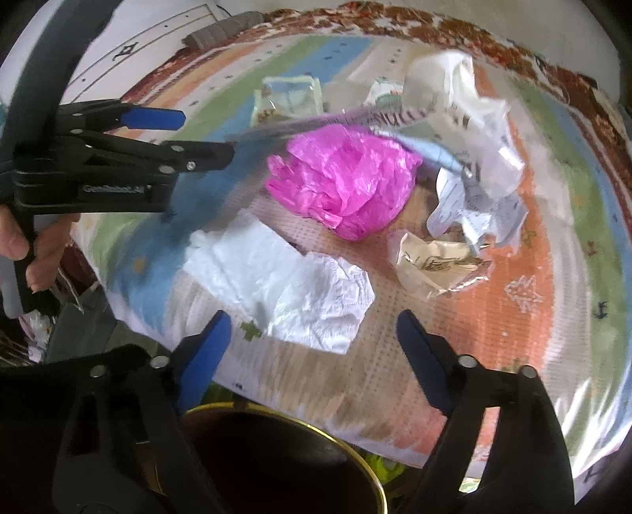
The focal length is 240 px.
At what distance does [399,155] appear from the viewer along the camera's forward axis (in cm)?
12.8

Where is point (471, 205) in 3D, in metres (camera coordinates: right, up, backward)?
(0.104, 0.029, -0.135)

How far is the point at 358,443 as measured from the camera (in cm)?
14.2

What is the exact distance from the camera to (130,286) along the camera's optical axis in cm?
19.3

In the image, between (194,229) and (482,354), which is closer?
(482,354)

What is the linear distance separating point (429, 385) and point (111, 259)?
1.059ft

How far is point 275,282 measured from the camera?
0.481 ft

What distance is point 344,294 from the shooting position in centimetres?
14.2

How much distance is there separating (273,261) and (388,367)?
0.099 meters

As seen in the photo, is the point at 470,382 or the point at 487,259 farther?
the point at 487,259

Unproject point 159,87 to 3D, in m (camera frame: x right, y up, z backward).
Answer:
(-0.503, 0.527, -0.538)

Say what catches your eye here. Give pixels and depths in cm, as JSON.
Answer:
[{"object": "crumpled pink plastic bag", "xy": [344, 182], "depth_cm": 13.6}, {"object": "crumpled foil wrapper", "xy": [431, 265], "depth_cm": 13.7}]

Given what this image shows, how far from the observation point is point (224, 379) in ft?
0.532

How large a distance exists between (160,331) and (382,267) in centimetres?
19.6

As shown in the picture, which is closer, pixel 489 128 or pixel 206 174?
pixel 489 128

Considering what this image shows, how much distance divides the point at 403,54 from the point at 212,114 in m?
0.441

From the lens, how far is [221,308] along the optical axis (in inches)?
6.49

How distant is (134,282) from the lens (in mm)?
193
